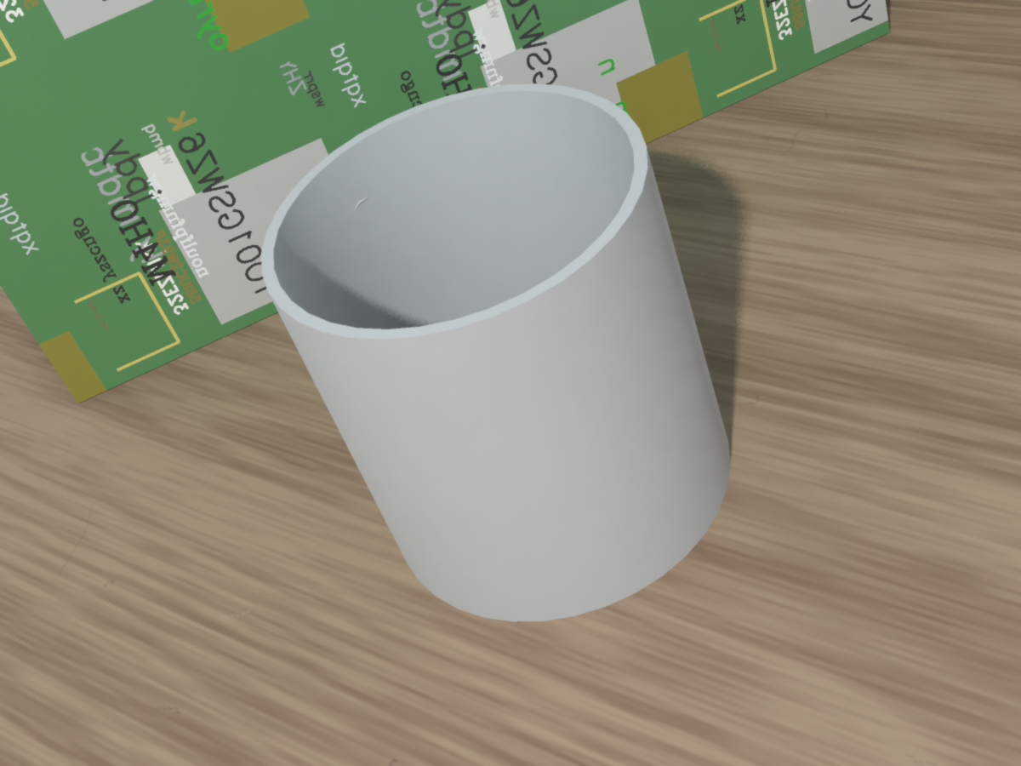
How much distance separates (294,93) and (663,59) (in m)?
0.120

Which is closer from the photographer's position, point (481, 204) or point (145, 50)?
point (481, 204)

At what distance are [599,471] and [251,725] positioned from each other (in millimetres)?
110

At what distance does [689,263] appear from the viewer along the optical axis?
45.7cm

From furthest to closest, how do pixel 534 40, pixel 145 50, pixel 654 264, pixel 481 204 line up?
pixel 534 40, pixel 145 50, pixel 481 204, pixel 654 264

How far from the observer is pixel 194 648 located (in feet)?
1.313

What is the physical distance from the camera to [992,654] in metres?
0.330

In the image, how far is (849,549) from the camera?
1.187ft

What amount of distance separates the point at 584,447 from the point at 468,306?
3.54 inches

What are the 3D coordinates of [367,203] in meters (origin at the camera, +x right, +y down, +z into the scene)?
(-0.036, -0.045, 0.384)

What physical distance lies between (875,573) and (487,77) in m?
0.205

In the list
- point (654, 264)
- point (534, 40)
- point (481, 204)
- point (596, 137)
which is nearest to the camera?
point (654, 264)

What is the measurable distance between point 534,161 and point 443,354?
0.088 metres

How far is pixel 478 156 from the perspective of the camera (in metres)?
0.387

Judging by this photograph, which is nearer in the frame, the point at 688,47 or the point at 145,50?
the point at 145,50

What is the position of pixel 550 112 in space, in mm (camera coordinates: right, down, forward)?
(10, -66, 370)

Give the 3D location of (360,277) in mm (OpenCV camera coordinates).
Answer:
(-38, -27, 389)

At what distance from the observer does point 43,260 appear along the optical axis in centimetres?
46.1

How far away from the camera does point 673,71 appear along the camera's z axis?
495mm

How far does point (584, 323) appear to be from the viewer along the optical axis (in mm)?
320

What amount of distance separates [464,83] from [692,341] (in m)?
0.151

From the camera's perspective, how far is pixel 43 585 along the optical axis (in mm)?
435

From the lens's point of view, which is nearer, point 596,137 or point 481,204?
point 596,137
